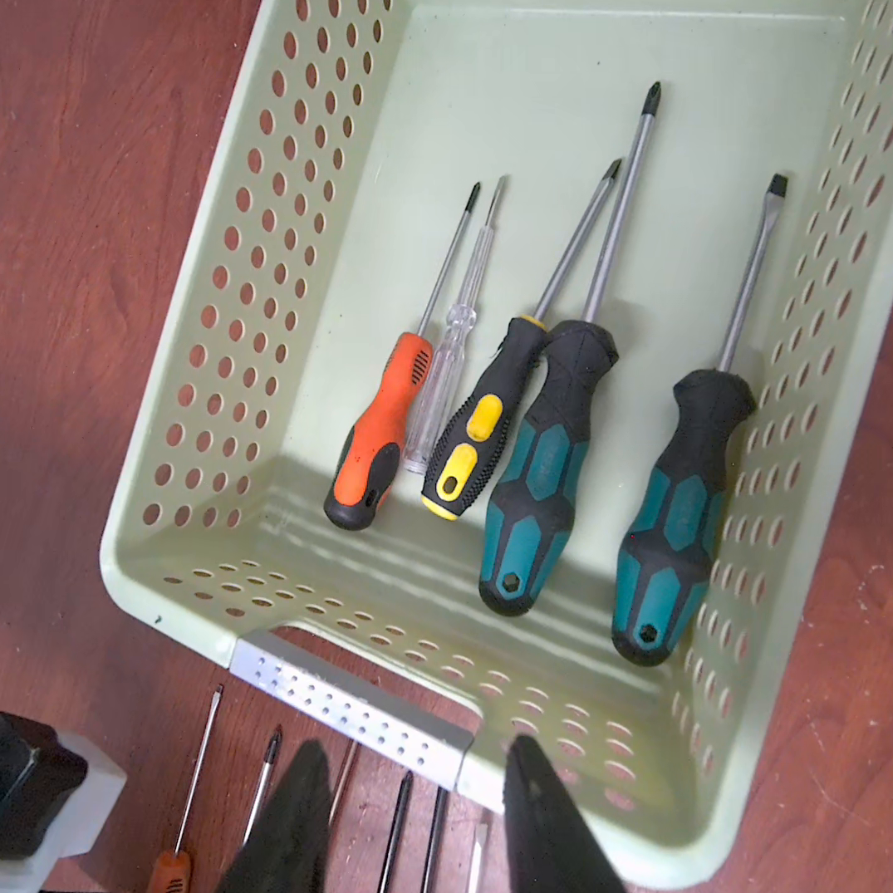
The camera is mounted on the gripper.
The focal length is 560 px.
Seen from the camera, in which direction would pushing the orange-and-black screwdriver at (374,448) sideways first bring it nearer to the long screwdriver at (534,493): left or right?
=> right
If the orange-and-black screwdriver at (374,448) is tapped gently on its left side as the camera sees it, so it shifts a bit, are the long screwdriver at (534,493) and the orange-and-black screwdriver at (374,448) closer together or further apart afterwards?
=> closer together
